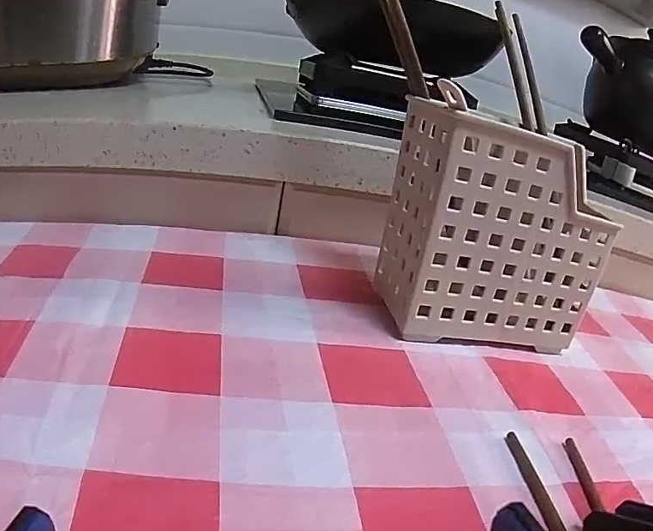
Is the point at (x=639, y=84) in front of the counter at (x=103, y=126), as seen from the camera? no
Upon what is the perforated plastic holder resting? The perforated plastic holder is resting on a checked tablecloth.
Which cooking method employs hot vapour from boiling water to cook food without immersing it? Steaming
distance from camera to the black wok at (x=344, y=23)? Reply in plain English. It's roughly 602 mm from the lens.
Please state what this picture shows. The picture shows a beige perforated holder containing sticks on a red and white checked cloth, with a kitchen counter and cookware behind it.
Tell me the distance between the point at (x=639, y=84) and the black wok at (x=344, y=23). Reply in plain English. I'd say 480 mm.
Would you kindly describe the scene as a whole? A surface covered with a red and white checked cloth occupies the foreground, and a beige holder with square holes stands on it with long thin sticks protruding from the top. Behind it is a pale speckled counter bearing a metallic pot and dark cookware on black burners. Two dark stick tips and parts of what appears to be a gripper are visible along the bottom edge.
